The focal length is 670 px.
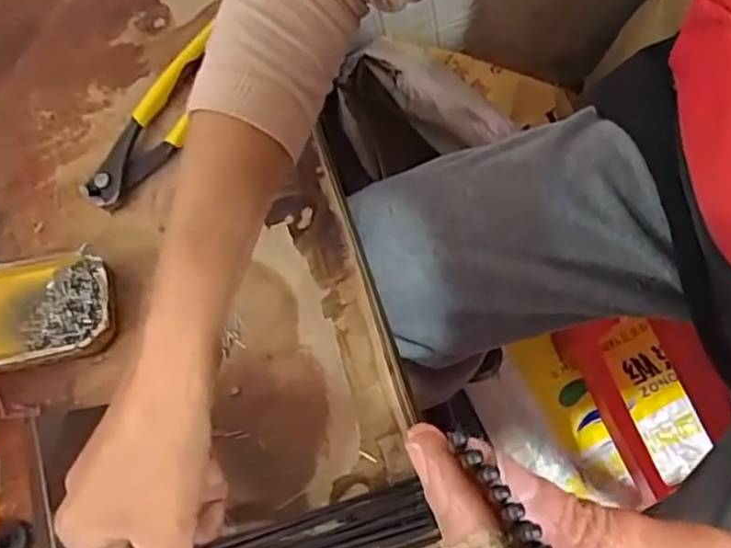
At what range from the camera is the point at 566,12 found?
1017 millimetres

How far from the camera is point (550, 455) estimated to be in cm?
99.1

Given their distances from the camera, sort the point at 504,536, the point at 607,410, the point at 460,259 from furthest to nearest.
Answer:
the point at 607,410 → the point at 460,259 → the point at 504,536

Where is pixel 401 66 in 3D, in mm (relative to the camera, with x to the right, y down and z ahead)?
(51, -284, 904)

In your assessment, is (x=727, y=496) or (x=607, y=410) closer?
(x=727, y=496)

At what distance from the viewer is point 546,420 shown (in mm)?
1014

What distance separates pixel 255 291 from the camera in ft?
1.323

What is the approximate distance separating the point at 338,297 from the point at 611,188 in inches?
8.54

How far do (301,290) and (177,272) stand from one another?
10.4 centimetres

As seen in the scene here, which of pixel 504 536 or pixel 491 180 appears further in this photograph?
pixel 491 180

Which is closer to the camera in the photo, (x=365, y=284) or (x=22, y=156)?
(x=365, y=284)

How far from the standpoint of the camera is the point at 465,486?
0.509 feet

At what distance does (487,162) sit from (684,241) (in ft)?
0.516

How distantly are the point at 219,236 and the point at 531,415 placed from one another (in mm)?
815

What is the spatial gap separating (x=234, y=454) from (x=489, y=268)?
202mm

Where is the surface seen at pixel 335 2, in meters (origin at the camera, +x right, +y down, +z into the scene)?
(-0.014, -0.136, 0.334)

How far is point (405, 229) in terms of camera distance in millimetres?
445

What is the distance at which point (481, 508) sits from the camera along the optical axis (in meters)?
0.153

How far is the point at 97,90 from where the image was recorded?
46.5 cm

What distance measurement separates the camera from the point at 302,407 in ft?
1.242

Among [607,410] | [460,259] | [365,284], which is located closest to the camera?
[365,284]

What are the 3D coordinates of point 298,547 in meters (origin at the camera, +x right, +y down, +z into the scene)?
(-0.032, 0.137, 0.342)

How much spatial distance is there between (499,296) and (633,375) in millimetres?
640
